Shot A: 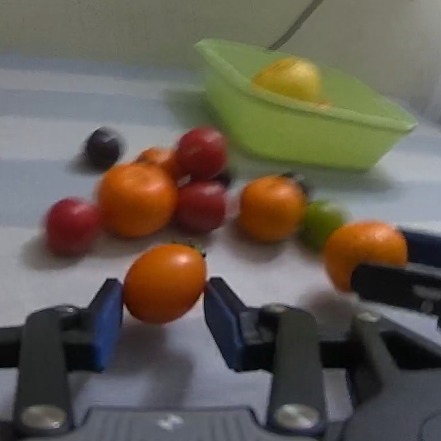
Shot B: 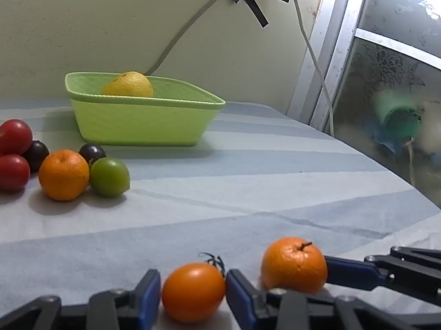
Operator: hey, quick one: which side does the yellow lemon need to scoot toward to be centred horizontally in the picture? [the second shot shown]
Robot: Right.
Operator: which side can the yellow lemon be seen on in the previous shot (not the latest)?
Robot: Right.
